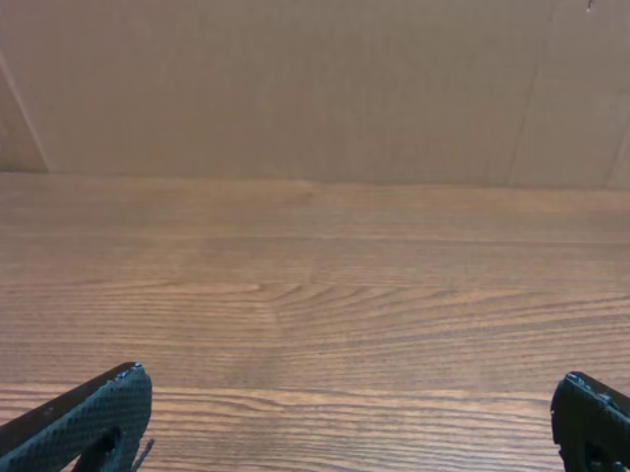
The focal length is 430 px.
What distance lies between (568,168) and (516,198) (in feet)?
0.318

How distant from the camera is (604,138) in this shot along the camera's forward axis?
0.541 metres

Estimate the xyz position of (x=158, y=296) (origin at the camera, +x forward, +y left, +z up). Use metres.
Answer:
(0.393, 0.138, -0.054)

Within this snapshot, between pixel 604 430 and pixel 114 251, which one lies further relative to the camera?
pixel 114 251

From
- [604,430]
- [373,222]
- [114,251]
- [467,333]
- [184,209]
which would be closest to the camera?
[604,430]

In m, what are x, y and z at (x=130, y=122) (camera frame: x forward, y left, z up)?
(0.595, 0.245, 0.152)

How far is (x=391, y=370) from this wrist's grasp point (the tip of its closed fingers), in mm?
229

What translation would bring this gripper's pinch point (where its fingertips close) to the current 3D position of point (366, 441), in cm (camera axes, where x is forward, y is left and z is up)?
(16.7, -2.4, -9.4)

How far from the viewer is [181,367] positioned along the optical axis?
320 mm

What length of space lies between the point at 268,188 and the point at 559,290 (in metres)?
0.380

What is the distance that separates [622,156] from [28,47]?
2.586 ft

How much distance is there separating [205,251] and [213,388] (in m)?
0.185

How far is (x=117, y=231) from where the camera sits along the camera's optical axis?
500 millimetres

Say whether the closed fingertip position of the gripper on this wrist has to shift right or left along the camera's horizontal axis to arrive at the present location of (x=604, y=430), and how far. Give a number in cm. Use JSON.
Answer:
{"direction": "right", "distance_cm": 4.5}

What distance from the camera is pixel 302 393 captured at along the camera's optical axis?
294 mm

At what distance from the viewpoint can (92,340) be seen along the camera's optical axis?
1.142 feet

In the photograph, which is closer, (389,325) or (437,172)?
(389,325)

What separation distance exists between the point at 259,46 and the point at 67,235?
0.309 metres

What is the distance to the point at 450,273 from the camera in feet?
1.349

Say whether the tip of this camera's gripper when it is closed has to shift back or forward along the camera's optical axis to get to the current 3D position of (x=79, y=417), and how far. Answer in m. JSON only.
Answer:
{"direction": "back", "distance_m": 0.020}

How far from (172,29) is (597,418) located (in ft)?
1.893

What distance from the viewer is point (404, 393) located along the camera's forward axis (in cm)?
29.0

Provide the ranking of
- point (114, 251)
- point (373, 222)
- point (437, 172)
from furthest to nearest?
1. point (437, 172)
2. point (373, 222)
3. point (114, 251)

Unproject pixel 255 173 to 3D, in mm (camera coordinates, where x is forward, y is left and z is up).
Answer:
(618, 83, 88)

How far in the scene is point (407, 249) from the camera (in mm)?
449

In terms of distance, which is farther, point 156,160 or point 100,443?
point 156,160

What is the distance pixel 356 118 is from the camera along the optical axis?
1.839 ft
